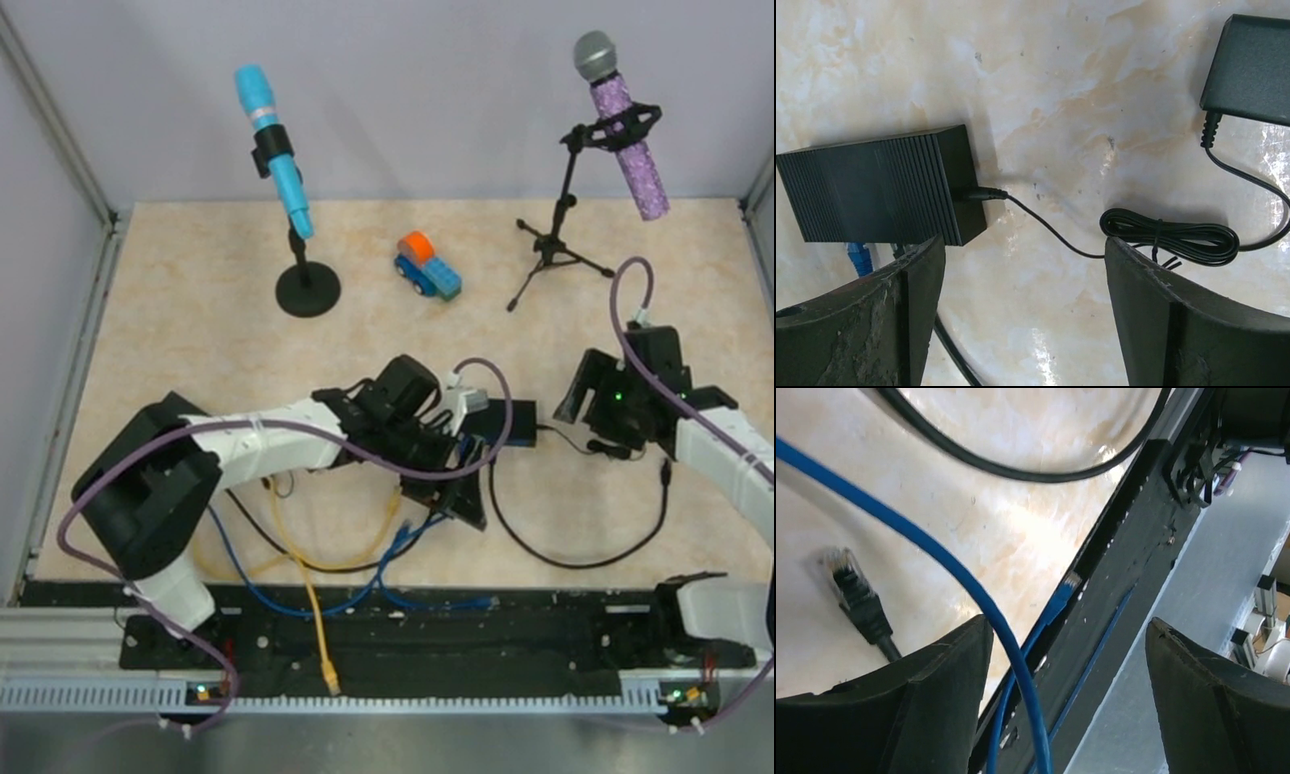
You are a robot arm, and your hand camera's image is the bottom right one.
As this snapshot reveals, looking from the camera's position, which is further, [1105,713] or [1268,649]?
[1268,649]

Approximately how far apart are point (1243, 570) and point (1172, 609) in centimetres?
25.9

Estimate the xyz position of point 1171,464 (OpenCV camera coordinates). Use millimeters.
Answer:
(117, -99, 284)

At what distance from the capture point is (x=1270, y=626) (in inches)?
30.84

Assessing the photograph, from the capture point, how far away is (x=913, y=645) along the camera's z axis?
184 mm

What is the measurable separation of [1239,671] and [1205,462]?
0.273m

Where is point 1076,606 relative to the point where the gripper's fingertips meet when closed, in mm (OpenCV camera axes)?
(20, 1, 119)

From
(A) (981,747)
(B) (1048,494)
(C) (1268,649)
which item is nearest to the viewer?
(B) (1048,494)

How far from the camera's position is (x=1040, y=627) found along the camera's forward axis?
251 millimetres

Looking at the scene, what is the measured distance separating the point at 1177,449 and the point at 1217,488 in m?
0.124

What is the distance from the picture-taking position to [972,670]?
0.395 feet

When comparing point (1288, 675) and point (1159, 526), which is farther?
point (1288, 675)

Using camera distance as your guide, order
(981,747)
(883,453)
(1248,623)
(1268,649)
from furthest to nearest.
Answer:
(1268,649), (1248,623), (981,747), (883,453)

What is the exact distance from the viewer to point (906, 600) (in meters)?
0.173

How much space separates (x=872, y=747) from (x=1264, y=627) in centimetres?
93.1

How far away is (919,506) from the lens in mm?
162

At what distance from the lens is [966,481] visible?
17.3 centimetres

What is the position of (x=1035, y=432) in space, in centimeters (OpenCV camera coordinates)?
(0.1, -8.1, 19.1)

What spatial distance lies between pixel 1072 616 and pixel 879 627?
147 mm

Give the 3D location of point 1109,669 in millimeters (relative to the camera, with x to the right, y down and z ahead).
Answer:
(75, 85, 331)

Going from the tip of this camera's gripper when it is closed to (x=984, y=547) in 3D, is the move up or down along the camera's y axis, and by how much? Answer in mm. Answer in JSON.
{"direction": "up", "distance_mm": 38}

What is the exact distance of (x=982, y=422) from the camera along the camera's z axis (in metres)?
0.168

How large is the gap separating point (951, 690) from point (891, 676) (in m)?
0.019

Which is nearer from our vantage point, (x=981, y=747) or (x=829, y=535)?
(x=829, y=535)

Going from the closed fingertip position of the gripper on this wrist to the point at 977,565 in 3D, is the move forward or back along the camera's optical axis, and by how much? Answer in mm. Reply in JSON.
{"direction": "forward", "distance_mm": 46}

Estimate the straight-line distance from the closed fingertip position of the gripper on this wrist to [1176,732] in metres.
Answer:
0.061

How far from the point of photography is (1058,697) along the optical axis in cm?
28.9
